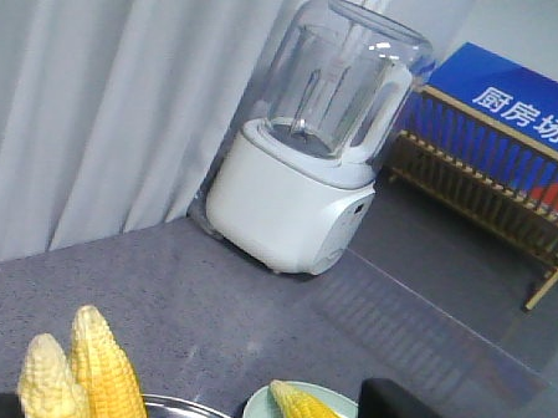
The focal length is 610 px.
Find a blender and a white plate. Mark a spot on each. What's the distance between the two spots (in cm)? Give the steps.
Blender: pixel (291, 195), depth ≈ 82.4 cm
White plate: pixel (262, 416), depth ≈ 62.2 cm
Offset across the image ≈ 25.6 cm
Depth offset = 82.4 − 62.2 = 20.2 cm
Straight-line distance = √(offset across the image² + depth offset²) = √(25.6² + 20.2²) = 32.6 cm
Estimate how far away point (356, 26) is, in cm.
78.7
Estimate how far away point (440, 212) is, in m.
1.412
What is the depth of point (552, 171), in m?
1.122
